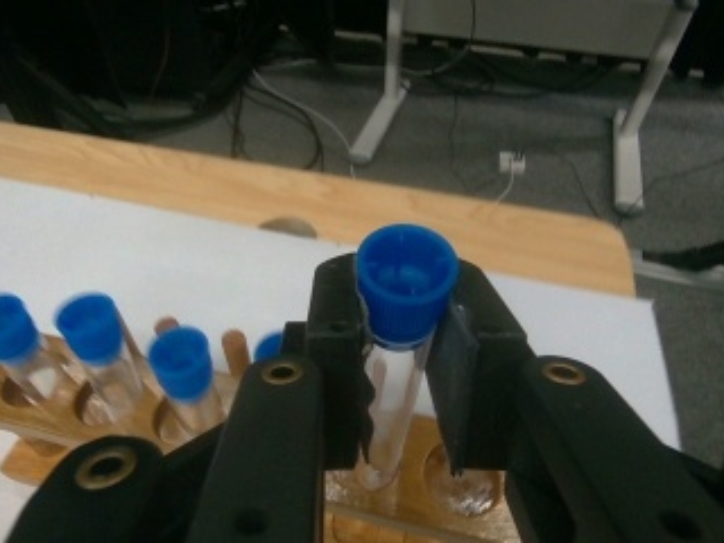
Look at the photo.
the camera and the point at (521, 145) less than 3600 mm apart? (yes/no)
Yes
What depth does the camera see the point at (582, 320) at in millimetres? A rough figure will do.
297
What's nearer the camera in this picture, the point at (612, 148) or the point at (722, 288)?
point at (722, 288)
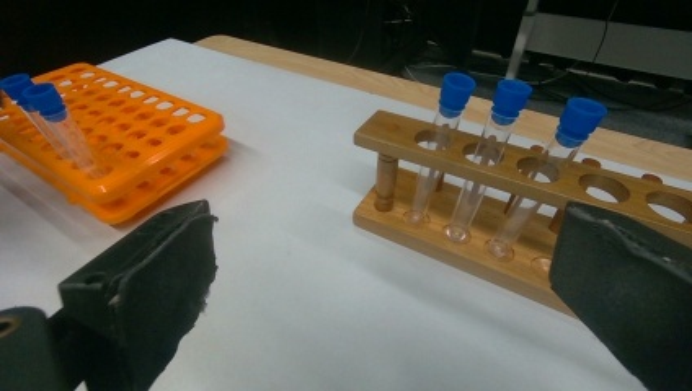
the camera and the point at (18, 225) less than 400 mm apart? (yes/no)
Yes
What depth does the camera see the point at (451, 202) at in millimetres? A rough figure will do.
272
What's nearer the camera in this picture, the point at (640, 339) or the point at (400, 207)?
point at (640, 339)
